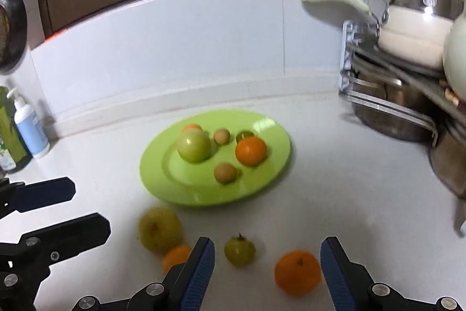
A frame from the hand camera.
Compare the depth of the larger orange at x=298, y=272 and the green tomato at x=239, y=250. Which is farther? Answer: The green tomato.
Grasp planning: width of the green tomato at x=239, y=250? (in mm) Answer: ~29mm.
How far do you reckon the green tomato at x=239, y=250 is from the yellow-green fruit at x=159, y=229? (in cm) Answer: ~7.8cm.
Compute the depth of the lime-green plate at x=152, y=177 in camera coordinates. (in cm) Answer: ~30.6cm.
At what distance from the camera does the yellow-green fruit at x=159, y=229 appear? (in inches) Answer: ~8.4in.
